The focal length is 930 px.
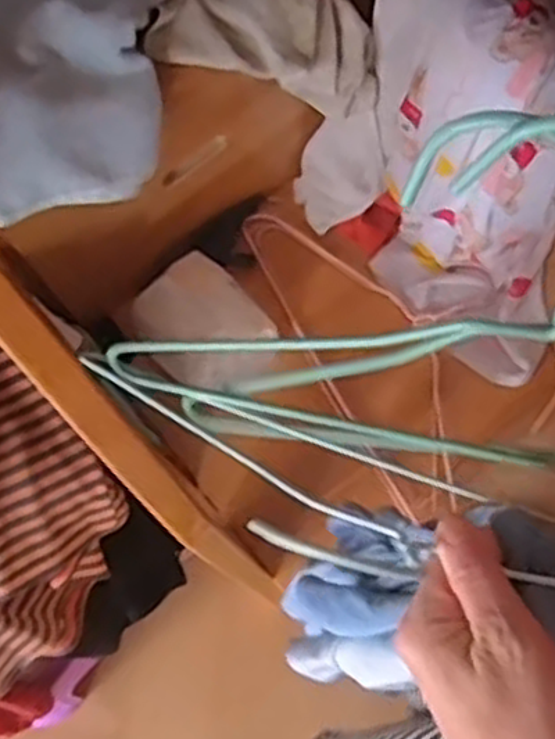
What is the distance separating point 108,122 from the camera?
2.584 feet

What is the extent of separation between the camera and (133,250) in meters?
0.995

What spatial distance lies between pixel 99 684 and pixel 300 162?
27.16 inches

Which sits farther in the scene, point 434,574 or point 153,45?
point 153,45

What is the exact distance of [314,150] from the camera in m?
1.030

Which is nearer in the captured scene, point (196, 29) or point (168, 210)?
point (196, 29)

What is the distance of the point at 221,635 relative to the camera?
1.154 metres

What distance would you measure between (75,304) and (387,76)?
0.390 m

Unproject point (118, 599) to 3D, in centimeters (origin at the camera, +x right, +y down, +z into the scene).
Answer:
(-16.2, 23.5, 94.8)

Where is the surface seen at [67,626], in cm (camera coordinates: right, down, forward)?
(-19.3, 23.6, 85.4)

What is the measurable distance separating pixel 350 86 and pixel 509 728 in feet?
2.255

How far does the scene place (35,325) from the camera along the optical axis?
1.450 ft

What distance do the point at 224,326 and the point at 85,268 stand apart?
0.511 ft

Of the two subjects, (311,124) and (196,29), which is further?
(311,124)

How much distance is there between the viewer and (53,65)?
2.601 feet

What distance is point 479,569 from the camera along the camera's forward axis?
0.339 m

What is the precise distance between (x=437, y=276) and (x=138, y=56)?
0.402 metres

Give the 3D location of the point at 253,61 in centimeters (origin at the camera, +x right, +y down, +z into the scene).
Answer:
(-2.1, -26.7, 81.9)

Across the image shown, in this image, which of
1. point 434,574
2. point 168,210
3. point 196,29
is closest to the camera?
point 434,574

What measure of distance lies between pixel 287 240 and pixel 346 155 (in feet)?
0.386

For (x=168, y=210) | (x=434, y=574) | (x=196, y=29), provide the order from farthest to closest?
(x=168, y=210)
(x=196, y=29)
(x=434, y=574)

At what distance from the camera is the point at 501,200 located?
801mm

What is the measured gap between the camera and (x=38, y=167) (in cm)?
77.0
